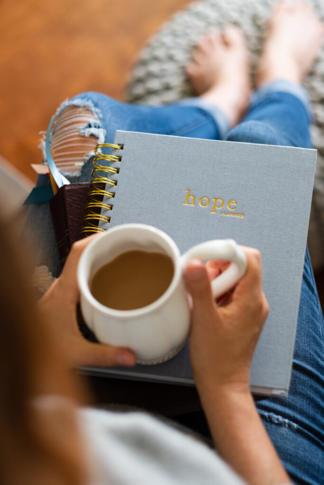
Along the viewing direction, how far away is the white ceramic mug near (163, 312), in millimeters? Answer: 462 millimeters
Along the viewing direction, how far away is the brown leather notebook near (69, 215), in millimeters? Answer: 591 millimeters
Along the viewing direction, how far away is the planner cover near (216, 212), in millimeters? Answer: 560 millimeters
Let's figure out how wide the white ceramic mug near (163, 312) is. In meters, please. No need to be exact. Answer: 0.13 meters
